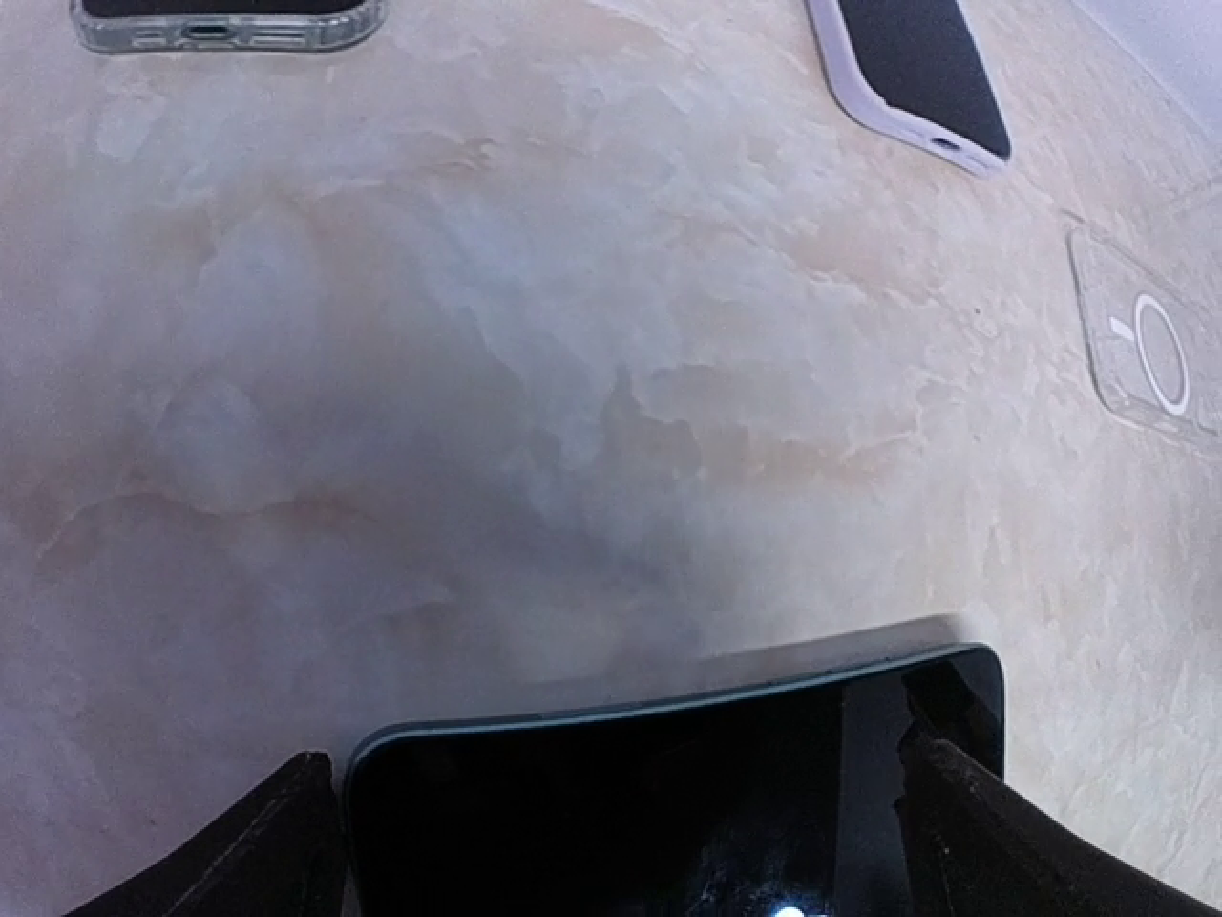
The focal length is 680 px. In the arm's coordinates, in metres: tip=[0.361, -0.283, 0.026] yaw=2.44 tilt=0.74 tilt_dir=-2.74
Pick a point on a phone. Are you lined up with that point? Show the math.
Phone: pixel (902, 58)
Spot straight below the gripper: (592, 774)
Gap right in the picture ~ 0.099 m
Gap up in the picture ~ 0.182 m
Picture right, in the arm's axes = (cos(yaw), sin(yaw)) = (cos(2.44), sin(2.44)) = (-0.764, 0.645)
Picture up, in the arm's axes = (-sin(yaw), cos(yaw)) = (-0.645, -0.764)
Move = gap right * picture right + gap up * picture up = 0.099 * (-0.764, 0.645) + 0.182 * (-0.645, -0.764) = (-0.193, -0.075) m
Goal = tip + move = (0.361, -0.283) + (-0.193, -0.075) = (0.168, -0.358) m
Distance to move = sqrt((-0.193)**2 + (-0.075)**2) = 0.207 m
Lined up (within 0.02 m)? 0.207 >= 0.02, so no
